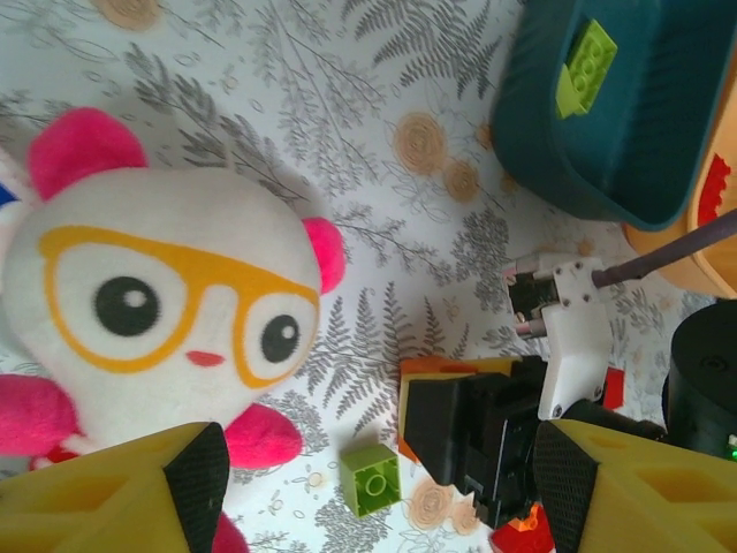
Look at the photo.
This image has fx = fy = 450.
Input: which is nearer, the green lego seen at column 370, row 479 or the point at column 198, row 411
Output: Looks like the point at column 198, row 411.
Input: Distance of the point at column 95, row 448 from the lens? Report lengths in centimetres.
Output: Estimated at 16.2 cm.
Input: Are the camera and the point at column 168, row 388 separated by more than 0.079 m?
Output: Yes
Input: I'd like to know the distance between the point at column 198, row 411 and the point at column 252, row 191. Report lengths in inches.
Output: I'd say 3.4 in.
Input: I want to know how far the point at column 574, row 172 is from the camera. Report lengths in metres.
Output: 0.268 m, roughly.
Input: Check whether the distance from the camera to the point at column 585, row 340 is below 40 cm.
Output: Yes
